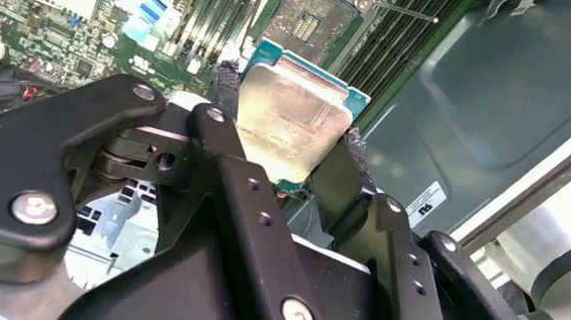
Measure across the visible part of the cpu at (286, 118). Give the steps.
Real span ≈ 4.2 cm
Edges: (238, 89), (333, 146)
Span in the image = √((333 - 238)² + (146 - 89)²) = 111 px
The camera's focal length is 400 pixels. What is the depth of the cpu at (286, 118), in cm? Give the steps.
Distance from the camera = focal length · real span / span in the image = 400 · 4.2 / 111 = 15.1 cm
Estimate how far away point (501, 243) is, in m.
0.367
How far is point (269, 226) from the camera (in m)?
0.079
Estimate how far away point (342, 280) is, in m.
0.088
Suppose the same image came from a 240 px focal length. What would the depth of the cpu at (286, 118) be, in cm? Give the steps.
Distance from the camera = focal length · real span / span in the image = 240 · 4.2 / 111 = 9.1 cm
